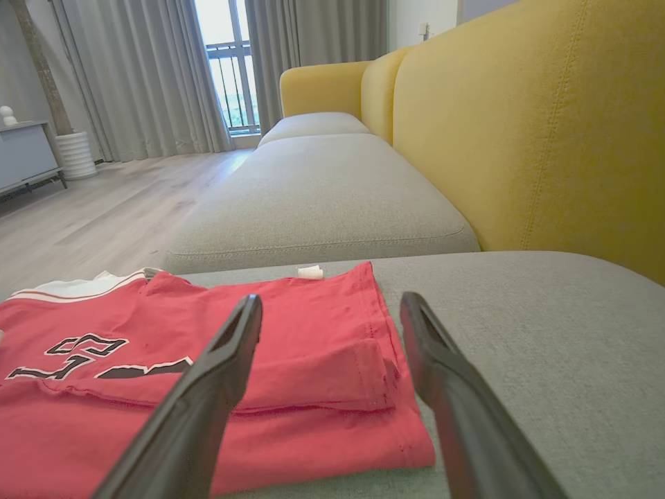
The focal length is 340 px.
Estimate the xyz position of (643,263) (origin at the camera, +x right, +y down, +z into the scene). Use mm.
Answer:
(488, 22, 527)

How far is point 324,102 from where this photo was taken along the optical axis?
2.62m

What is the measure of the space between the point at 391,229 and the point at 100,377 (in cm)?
44.3

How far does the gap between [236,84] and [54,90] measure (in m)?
1.56

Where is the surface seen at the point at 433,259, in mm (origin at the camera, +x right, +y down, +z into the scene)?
(122, 13, 414)

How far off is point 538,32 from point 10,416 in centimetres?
68.8

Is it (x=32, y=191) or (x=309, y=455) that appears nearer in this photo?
(x=309, y=455)

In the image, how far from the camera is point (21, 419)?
0.649 feet

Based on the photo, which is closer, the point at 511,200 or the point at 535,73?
the point at 535,73

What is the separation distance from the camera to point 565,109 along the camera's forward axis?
0.45 metres

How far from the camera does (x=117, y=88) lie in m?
3.35

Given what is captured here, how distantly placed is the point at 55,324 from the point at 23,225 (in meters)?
2.19

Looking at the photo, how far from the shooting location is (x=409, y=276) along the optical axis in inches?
14.31

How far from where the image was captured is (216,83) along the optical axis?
349.5 cm

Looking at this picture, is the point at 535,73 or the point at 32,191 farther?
the point at 32,191

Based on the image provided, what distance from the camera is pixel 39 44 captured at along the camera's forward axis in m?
2.65

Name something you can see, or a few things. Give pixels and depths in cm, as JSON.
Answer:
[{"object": "yellow backrest", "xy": [539, 125], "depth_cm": 47.6}]

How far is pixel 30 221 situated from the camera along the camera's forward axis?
1.94 m
